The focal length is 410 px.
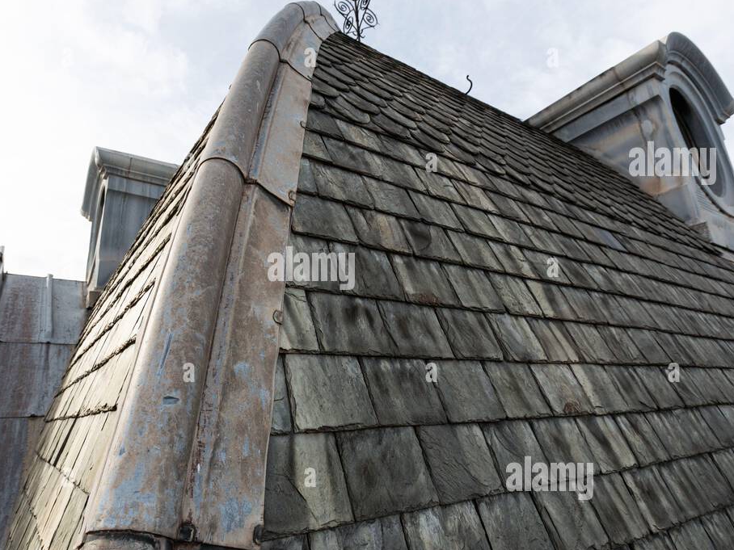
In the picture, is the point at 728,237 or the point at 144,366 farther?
the point at 728,237

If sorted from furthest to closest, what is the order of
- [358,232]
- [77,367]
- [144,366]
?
1. [77,367]
2. [358,232]
3. [144,366]

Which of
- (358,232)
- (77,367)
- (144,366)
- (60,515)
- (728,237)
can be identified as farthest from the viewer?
(728,237)

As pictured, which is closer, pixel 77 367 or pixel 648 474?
pixel 648 474

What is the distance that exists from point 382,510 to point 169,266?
103 centimetres

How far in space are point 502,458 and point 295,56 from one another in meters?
2.50

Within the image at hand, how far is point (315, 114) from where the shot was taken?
2.50 metres

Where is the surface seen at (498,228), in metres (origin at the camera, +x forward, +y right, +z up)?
(3.03, 0.88, 0.31)

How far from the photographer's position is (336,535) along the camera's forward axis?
3.66 feet

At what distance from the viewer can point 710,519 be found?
7.55 ft

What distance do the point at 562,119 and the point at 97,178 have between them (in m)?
8.61

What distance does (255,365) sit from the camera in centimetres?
125

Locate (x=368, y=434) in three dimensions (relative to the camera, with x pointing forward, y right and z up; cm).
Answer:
(138, 0, -55)

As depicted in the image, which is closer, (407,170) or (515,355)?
(515,355)

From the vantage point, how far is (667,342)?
11.7ft

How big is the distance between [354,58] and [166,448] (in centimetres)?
397

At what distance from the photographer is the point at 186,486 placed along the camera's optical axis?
931mm

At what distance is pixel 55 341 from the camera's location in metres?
3.69

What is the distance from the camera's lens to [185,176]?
2633 mm

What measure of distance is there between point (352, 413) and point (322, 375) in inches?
6.4

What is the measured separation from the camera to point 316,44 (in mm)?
3088

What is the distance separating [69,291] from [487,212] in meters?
5.02

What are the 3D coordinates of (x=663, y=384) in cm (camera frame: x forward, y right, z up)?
(306, 199, -76)
